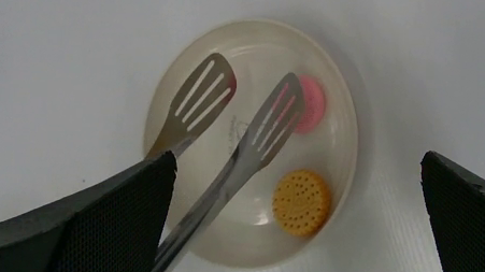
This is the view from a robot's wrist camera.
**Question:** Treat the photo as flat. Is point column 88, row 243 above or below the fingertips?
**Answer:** below

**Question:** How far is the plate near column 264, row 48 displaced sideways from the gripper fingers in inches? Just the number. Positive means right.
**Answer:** -1.2

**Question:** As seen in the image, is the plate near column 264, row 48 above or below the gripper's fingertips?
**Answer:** above

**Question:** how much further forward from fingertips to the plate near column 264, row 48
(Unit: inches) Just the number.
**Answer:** 7.0

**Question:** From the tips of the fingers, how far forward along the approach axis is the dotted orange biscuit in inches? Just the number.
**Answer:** 2.4

